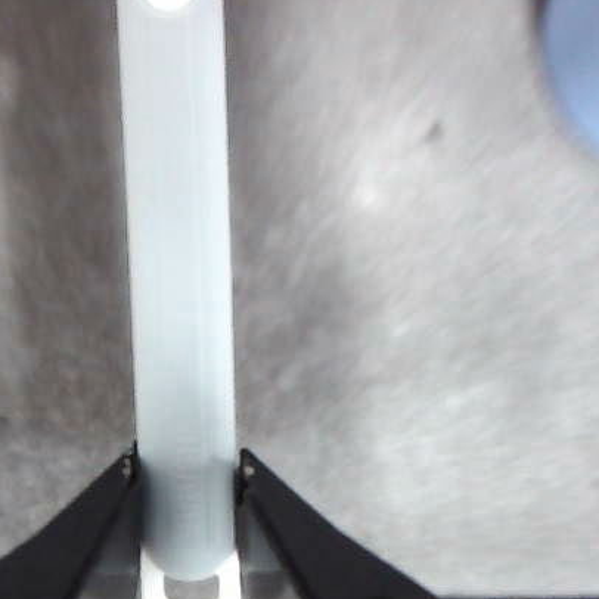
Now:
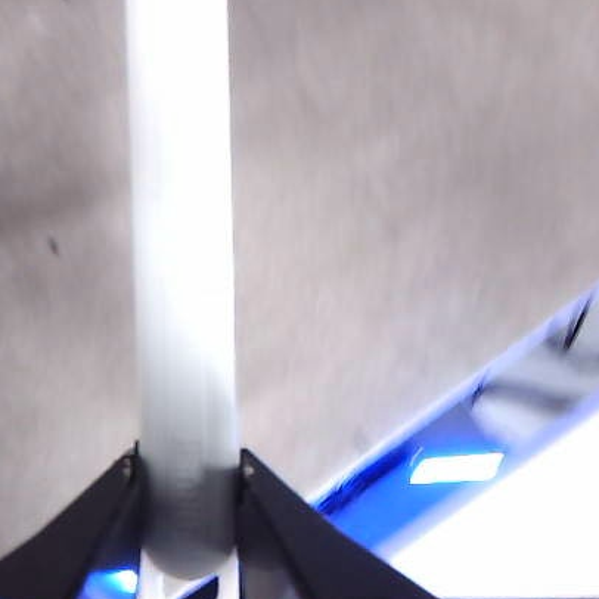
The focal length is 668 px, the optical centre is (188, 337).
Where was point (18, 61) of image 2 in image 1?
[308, 274]
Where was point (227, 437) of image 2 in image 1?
moved
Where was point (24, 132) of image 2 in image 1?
[275, 415]
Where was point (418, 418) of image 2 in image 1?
out of view
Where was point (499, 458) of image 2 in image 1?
out of view
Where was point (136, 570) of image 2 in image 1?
moved
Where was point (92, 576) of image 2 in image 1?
on the gripper
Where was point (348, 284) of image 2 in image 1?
out of view
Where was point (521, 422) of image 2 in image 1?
out of view
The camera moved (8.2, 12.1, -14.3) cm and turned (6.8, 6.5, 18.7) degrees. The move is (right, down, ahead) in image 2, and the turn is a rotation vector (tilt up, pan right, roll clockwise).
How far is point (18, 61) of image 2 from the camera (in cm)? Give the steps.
Same point in image 1: (308, 274)
Lens distortion: small
Without the rotation = (308, 274) rotated by (-6.8, -6.5, -18.7) degrees = (218, 330)
Disparity in y = 330 - 61 = 269 px
Pixels from centre = 330 - 337 = -7 px
Depth = (focal length · move down - pixels from centre · move ahead) / disparity = (668 · 12.1 - (-7) · (-14.3)) / 269 = (8082.8 - 100.1) / 269 = 7982.7 / 269 = 29.7 cm
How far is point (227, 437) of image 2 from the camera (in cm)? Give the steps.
Same point in image 1: it moved, so can't triangulate
Depth ≈ 11.7 cm
